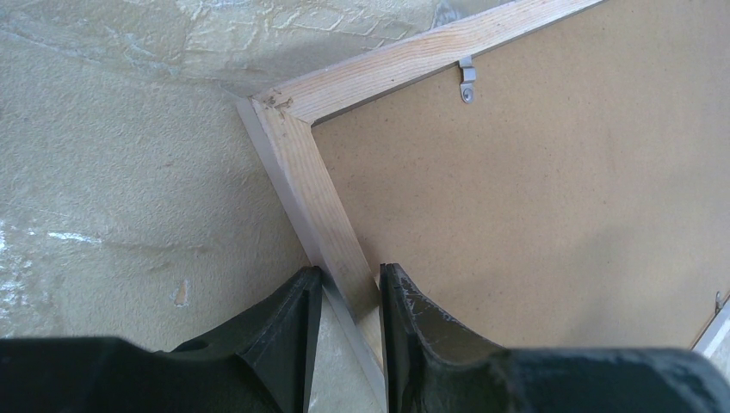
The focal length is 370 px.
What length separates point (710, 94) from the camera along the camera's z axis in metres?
0.316

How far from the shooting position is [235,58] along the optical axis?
13.3 cm

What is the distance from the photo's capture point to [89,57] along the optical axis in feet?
0.369

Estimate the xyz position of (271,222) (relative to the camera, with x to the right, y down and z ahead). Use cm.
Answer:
(-3.8, 0.5, 14.3)

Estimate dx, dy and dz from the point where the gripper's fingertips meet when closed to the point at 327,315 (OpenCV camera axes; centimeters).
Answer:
(-1.1, 2.1, 1.2)

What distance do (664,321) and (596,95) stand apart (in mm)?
211

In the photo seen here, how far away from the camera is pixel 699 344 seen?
1.100 feet

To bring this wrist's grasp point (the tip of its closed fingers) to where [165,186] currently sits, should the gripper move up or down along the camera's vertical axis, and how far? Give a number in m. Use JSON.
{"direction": "up", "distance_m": 0.033}

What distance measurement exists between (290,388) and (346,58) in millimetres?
124

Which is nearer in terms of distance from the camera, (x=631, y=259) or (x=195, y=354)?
(x=195, y=354)

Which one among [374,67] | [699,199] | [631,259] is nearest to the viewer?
[374,67]

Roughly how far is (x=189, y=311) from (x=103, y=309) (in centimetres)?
2.6

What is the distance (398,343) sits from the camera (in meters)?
0.097

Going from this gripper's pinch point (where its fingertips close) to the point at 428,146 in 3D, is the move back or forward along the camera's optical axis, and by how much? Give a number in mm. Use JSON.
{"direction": "forward", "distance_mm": 27}

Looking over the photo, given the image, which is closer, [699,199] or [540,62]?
[540,62]

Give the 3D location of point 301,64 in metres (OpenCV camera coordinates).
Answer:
(-0.027, -0.057, 0.145)

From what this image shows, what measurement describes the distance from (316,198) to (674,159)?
0.309 meters

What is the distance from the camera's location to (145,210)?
4.82 inches

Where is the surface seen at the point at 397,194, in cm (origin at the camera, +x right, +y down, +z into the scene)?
(1.2, -0.7, 17.0)

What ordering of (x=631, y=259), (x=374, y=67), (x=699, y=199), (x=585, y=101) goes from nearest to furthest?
1. (x=374, y=67)
2. (x=585, y=101)
3. (x=631, y=259)
4. (x=699, y=199)

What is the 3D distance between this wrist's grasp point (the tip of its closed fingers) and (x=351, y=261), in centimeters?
0.7

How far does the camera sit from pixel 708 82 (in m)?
0.312

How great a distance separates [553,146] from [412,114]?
104mm

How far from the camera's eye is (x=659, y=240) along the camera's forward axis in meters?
0.299

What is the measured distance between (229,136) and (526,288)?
18.5 cm

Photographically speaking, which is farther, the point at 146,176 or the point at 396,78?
the point at 396,78

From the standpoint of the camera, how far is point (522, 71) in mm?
199
